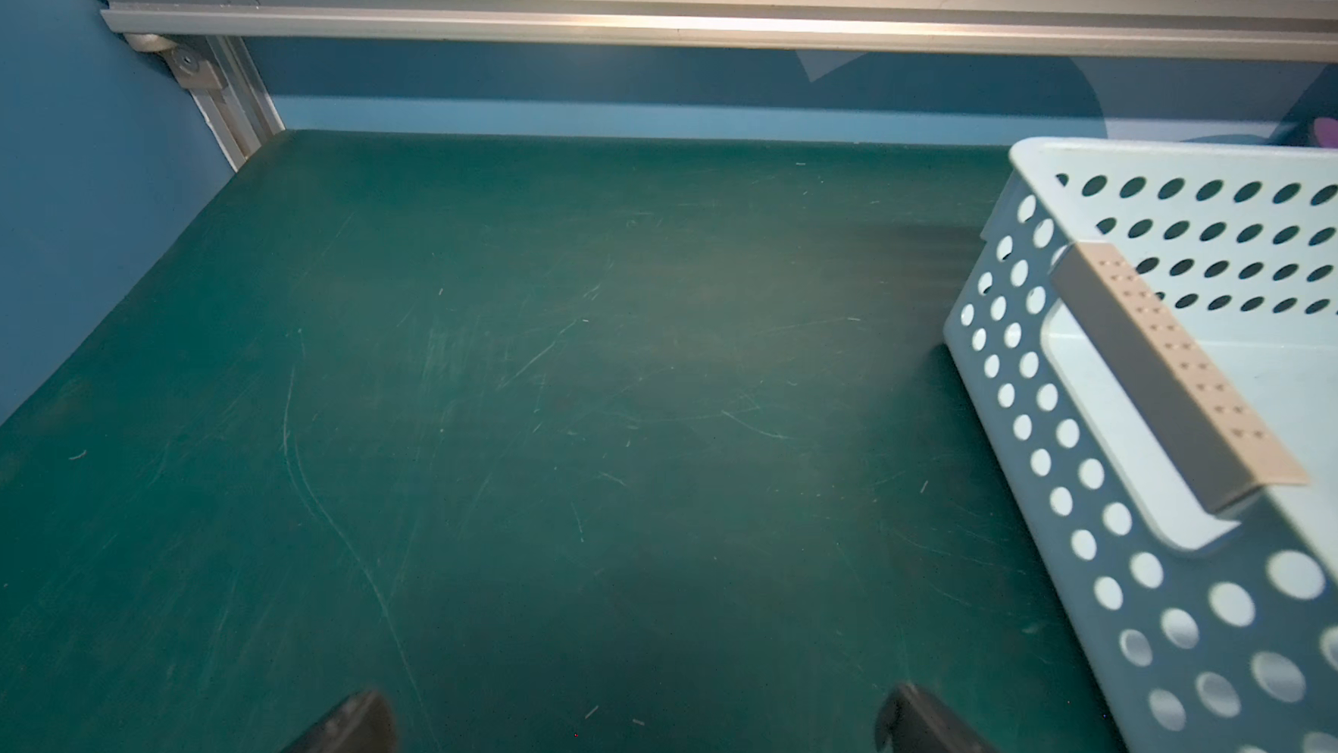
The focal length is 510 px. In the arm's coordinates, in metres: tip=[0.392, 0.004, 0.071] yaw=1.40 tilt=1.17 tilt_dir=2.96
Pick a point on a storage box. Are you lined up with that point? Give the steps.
Storage box: pixel (1104, 542)
Going straight down, the gripper lands at: (641, 738)
Error right in the image ≈ 0.132 m
Error up in the image ≈ 0.040 m
Image right, in the arm's axes = (cos(yaw), sin(yaw)) = (cos(1.40), sin(1.40)) = (0.170, 0.985)
Image up, in the arm's axes = (-sin(yaw), cos(yaw)) = (-0.985, 0.170)
Move = error right * image right + error up * image up = 0.132 * (0.170, 0.985) + 0.040 * (-0.985, 0.170) = (-0.017, 0.137) m
New position = tip + move = (0.392, 0.004) + (-0.017, 0.137) = (0.375, 0.141) m
Length of the move = sqrt((-0.017)^2 + 0.137^2) = 0.138 m
Lined up (within 0.02 m)? 0.138 >= 0.02, so no
